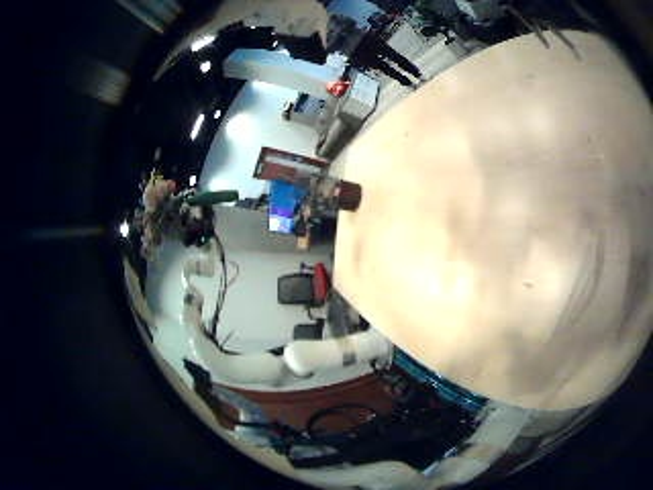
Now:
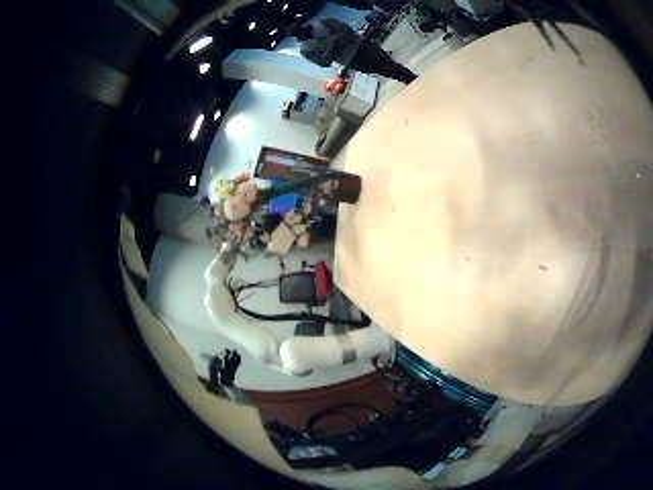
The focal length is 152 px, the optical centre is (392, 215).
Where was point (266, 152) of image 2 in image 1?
[266, 152]
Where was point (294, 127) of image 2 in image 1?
[294, 128]
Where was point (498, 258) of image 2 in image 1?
[494, 270]
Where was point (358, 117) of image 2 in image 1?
[358, 119]
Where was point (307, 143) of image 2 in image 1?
[306, 145]
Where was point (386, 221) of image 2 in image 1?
[387, 229]
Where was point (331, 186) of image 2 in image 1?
[332, 192]
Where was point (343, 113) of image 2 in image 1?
[344, 115]
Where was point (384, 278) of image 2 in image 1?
[384, 285]
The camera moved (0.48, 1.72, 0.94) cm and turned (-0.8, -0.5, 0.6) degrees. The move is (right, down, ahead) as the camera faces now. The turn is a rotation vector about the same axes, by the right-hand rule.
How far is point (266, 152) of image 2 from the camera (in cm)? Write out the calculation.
Match in image 1: (266, 152)
Lens distortion: too large to triangulate
Depth by eye: about 289.8 cm
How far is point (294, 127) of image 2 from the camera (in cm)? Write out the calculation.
Match in image 1: (294, 128)
Lens distortion: too large to triangulate
Depth by eye: about 341.9 cm
